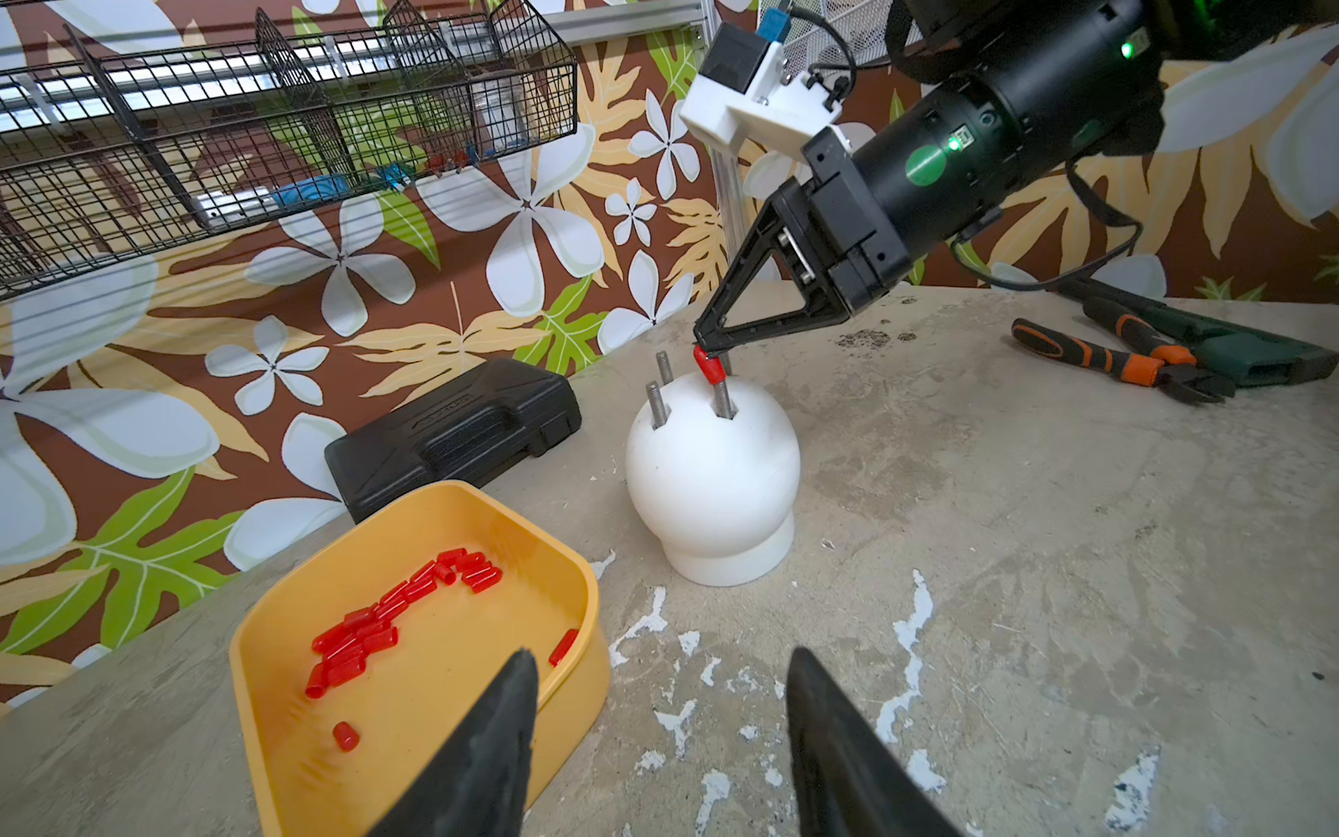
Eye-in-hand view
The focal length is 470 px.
Give me the width of the white dome-shaped ball at (713, 472), please. Report lengths in inches. About 4 in
Kindly provide the distance between the protruding screw at (657, 416) and the yellow tray at (328, 792). Report lengths in inches. About 10 in
